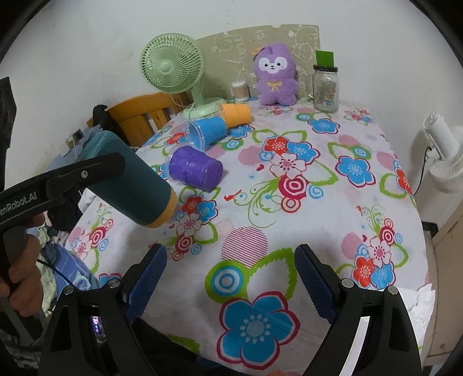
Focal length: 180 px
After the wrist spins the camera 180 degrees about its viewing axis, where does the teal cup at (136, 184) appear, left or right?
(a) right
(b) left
a
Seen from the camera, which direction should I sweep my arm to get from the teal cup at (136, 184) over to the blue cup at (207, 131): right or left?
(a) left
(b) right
b
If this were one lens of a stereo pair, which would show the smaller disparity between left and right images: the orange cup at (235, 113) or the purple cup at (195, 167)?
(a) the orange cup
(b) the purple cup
a
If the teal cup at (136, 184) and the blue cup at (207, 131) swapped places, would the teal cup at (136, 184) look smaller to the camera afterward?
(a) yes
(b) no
a
